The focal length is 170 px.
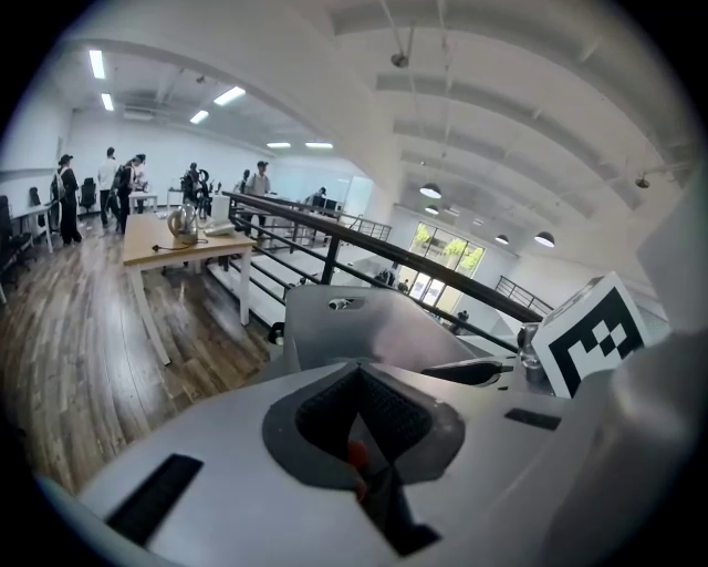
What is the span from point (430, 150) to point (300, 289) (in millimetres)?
5304

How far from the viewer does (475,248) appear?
18.114 feet

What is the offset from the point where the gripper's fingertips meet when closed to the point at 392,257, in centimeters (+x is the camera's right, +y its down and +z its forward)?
(18.2, -18.1, 76.0)

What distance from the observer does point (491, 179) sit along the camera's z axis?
11.334 feet

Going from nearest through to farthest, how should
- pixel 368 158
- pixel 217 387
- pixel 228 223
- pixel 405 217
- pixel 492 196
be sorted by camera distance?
pixel 217 387
pixel 228 223
pixel 368 158
pixel 492 196
pixel 405 217

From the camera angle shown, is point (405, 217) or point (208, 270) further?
point (405, 217)

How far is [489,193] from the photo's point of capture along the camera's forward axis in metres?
4.08

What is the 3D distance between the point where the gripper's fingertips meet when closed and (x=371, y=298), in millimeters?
230

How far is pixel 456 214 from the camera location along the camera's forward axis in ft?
17.60

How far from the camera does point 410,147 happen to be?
387.9cm

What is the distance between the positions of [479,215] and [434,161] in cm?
259.1

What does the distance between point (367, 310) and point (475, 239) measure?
6.92 metres

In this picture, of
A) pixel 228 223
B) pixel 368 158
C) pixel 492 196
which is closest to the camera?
pixel 228 223

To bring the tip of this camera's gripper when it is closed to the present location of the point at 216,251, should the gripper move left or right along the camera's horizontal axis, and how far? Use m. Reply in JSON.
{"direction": "left", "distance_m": 0.832}

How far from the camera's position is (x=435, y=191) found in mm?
3310

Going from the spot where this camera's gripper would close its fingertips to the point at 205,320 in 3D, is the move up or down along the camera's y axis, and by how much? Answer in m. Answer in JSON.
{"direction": "down", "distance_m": 0.281}

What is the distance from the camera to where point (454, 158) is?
11.476 ft

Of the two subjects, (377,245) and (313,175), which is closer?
(377,245)

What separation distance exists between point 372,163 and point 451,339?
4495mm

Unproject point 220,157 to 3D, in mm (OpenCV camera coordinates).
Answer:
(-4576, -4171, 3898)

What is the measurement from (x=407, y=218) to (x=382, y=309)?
6.53 metres

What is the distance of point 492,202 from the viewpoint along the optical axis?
4.47 meters

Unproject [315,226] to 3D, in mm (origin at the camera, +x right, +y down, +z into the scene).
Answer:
(-258, -349, 1012)

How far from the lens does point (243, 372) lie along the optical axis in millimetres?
911

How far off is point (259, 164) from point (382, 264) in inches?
246.36

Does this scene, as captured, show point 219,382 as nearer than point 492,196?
Yes

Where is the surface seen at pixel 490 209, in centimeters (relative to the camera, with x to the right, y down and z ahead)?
(469.9, -250.8, 465.0)
